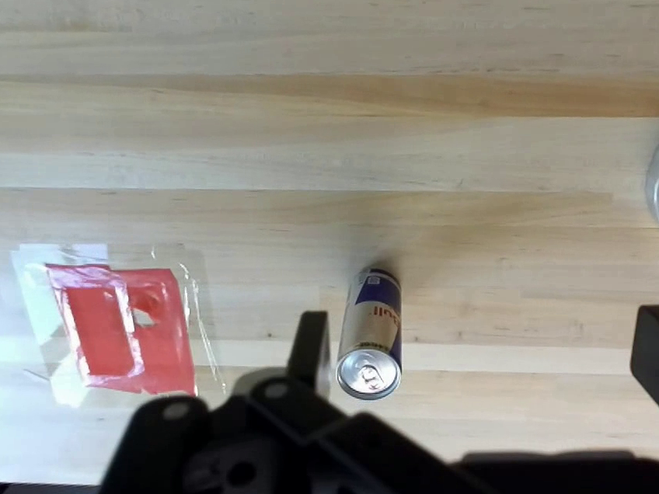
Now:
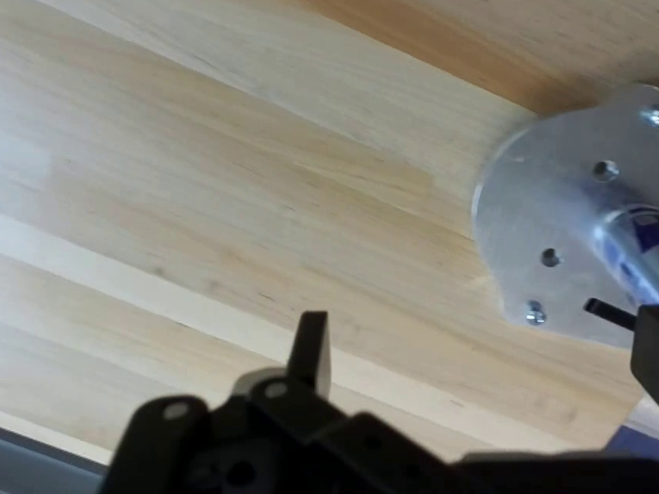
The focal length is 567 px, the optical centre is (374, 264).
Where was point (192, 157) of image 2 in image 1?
[420, 250]
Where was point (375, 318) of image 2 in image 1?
[594, 314]
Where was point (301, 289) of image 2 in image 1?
[528, 313]
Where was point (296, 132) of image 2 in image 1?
[494, 203]
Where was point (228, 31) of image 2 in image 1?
[424, 154]
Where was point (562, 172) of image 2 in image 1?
out of view
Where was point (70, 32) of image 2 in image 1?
[311, 200]
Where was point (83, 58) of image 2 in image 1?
[325, 214]
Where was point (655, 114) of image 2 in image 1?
out of view
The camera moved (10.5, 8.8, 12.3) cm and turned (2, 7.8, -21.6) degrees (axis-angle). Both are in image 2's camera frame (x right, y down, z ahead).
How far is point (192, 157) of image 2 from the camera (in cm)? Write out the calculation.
Same point in image 1: (420, 250)
Lens distortion: small
Corrected for the turn = (420, 250) rotated by (-2, -7.8, 21.6) degrees = (343, 273)
Parallax in x = 343 − 192 = 151 px
Pixels from centre = 343 − 374 = -31 px
Depth = (focal length × move right − pixels from centre × move ahead) / parallax = (567 × 10.5 − (-31) × 12.3) / 151 = (5953.5 − (-381.3)) / 151 = 6334.8 / 151 = 42.0 cm
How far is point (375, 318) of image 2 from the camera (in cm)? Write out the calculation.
Same point in image 1: (594, 314)
Lens distortion: small
Corrected for the turn = (594, 314) rotated by (-2, -7.8, 21.6) degrees = (476, 392)
Parallax in x = 476 − 375 = 101 px
Pixels from centre = 476 − 374 = 102 px
Depth = (focal length × move right − pixels from centre × move ahead) / parallax = (567 × 10.5 − 102 × 12.3) / 101 = (5953.5 − 1254.6) / 101 = 4698.9 / 101 = 46.5 cm
